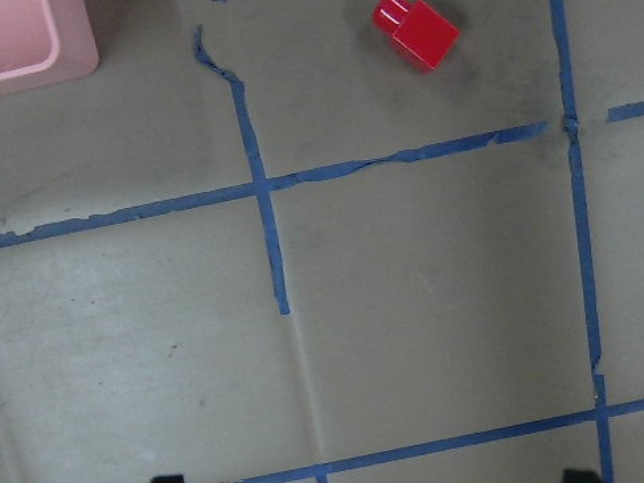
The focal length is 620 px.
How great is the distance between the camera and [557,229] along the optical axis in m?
0.480

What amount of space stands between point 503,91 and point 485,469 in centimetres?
30.8

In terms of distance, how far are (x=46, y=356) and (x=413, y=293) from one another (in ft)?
0.969

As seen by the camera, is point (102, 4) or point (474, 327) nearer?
point (102, 4)

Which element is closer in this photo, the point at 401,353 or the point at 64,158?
the point at 64,158

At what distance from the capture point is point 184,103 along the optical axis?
0.458 m

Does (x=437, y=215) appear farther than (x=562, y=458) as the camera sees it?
No

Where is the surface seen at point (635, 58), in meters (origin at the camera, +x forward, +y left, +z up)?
(0.460, -0.233, 0.136)

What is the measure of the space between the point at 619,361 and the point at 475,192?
0.187m

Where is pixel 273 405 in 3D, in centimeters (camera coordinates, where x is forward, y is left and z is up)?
(49.9, 4.0, -13.4)

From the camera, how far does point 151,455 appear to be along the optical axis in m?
0.503

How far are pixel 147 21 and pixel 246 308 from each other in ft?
0.734

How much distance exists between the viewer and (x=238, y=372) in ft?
1.618

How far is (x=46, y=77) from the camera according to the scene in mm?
397

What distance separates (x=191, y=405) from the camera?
0.497m

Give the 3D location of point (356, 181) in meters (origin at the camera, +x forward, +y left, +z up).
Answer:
(0.470, -0.026, 0.045)

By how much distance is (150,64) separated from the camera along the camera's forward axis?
45.2cm

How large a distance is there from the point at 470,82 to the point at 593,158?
0.112m

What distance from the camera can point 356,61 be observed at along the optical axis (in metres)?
0.456

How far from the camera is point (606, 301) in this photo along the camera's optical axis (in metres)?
0.491

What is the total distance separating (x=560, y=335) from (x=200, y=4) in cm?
37.5
